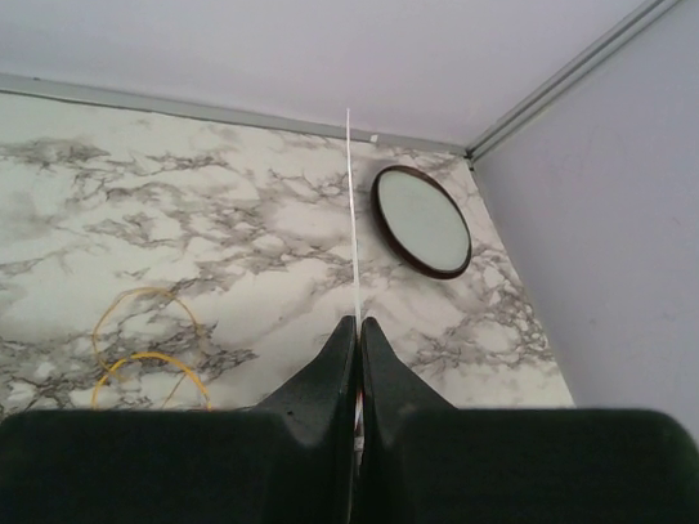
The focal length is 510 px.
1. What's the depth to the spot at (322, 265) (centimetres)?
66.8 centimetres
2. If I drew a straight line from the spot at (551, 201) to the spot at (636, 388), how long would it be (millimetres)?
366 millimetres
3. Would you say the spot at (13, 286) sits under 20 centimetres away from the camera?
No
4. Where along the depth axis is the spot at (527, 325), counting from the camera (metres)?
0.873 metres
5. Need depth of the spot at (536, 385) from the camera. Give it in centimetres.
81.3 centimetres
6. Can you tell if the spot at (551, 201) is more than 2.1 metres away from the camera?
No
